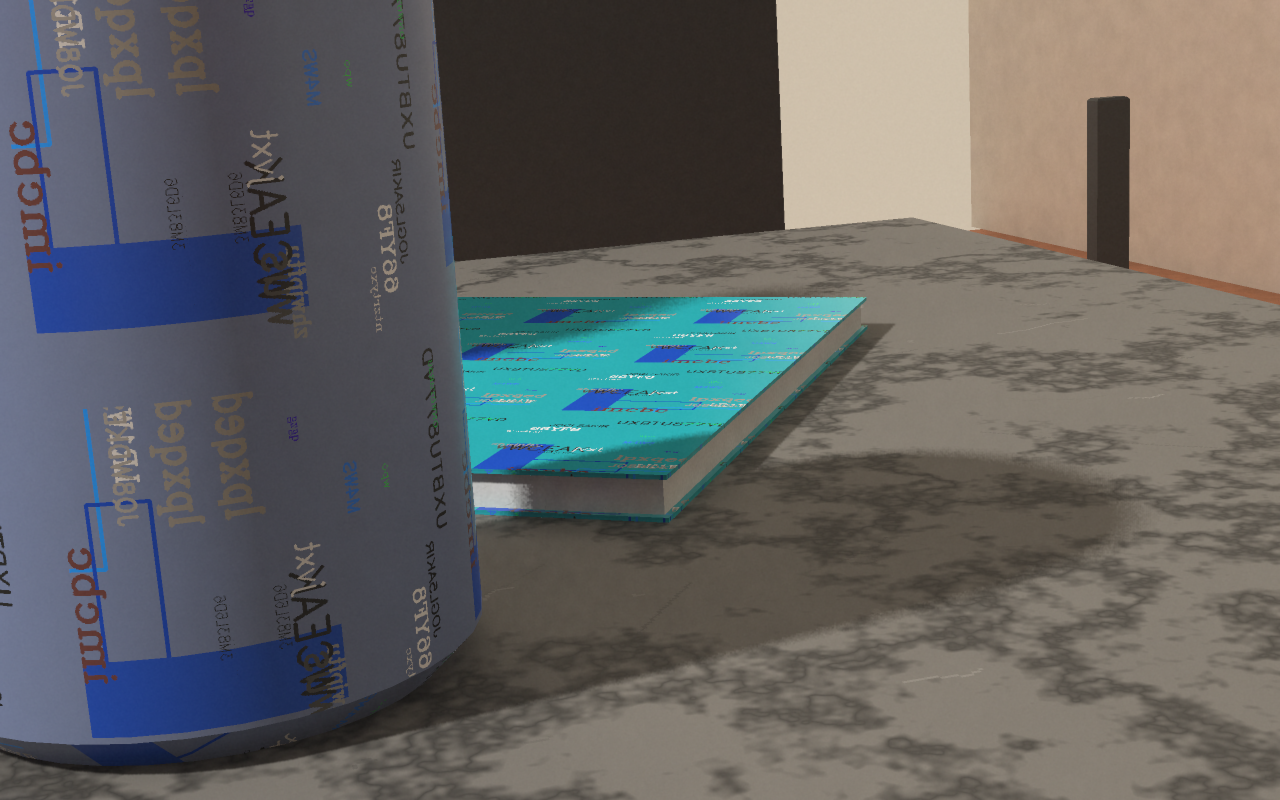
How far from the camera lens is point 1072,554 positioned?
316 mm

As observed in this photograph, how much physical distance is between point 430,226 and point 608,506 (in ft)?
0.36

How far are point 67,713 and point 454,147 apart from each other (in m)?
0.69

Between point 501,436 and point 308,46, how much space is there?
0.534 feet

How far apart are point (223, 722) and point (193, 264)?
64mm

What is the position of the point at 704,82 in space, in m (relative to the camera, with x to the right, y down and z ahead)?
(0.035, -0.171, 0.943)

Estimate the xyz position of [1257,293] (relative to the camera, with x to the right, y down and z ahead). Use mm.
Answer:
(1452, -250, 4104)

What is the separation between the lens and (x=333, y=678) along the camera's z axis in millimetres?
250

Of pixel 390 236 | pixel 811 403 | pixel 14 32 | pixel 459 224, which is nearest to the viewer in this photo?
pixel 14 32

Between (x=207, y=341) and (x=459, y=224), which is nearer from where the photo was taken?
(x=207, y=341)

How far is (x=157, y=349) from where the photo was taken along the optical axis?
0.757 feet

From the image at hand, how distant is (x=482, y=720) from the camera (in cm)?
25.8

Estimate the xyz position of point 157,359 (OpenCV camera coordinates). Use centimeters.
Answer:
(-6.4, -0.5, 23.1)

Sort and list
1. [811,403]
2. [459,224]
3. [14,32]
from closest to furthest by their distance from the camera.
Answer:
[14,32] → [811,403] → [459,224]

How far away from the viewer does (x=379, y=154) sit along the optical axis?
0.805ft

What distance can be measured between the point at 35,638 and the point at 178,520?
1.06 inches

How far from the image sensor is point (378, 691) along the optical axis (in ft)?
0.84

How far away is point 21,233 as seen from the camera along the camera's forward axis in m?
0.23

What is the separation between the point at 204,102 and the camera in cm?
22.7

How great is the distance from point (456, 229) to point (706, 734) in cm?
69.4

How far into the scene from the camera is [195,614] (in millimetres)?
239

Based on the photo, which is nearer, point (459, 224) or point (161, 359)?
point (161, 359)
